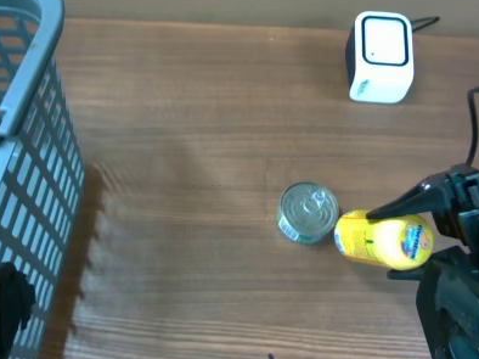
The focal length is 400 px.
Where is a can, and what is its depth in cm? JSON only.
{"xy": [309, 211], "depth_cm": 50.0}
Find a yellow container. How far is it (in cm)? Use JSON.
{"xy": [389, 243], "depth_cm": 37.0}
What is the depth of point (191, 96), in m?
0.632
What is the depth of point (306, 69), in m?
0.668
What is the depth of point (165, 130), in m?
0.596
